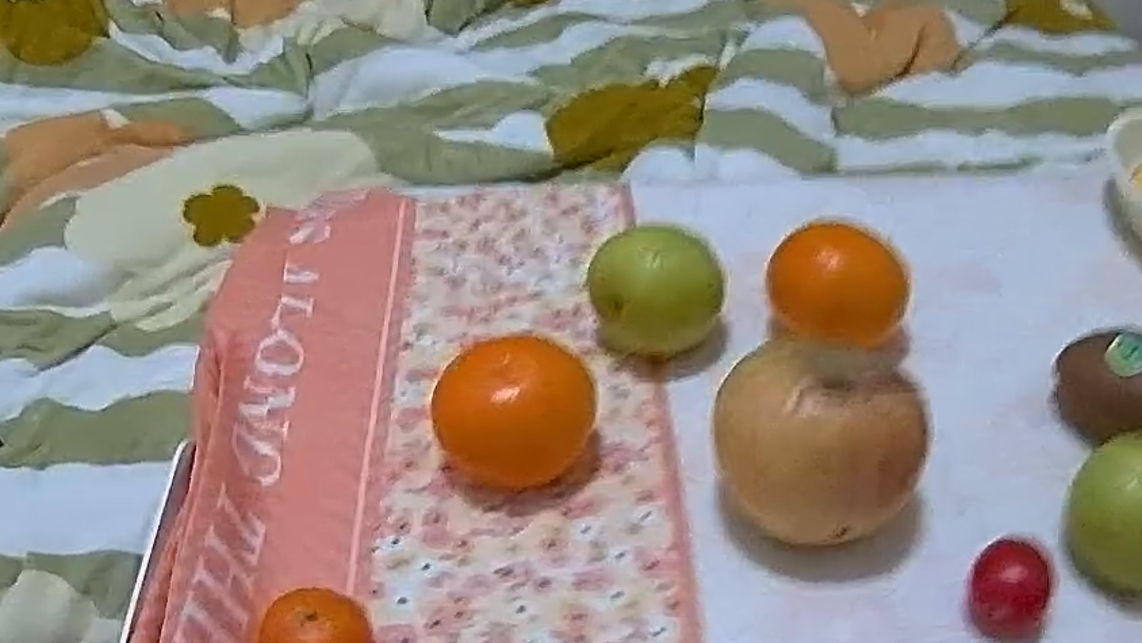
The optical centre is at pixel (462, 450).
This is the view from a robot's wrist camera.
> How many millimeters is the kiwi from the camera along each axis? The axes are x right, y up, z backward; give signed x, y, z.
(250, 35, -319)
